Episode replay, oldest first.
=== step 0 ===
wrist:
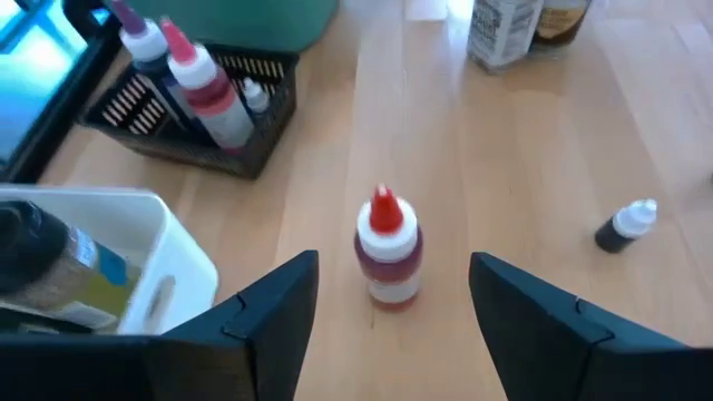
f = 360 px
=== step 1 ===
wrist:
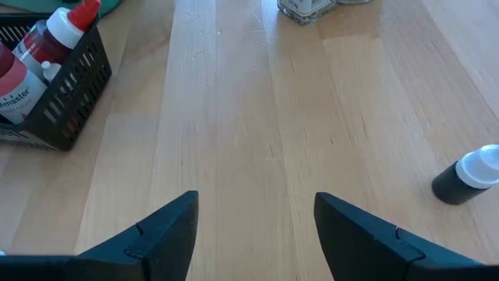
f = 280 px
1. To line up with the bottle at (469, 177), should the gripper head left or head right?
right
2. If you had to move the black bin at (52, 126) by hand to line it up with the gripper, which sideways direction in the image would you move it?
right
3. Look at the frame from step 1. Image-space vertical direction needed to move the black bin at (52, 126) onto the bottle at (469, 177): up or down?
down
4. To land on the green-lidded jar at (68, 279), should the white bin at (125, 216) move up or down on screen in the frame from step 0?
down
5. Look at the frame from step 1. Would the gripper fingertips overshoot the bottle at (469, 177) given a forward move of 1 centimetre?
no
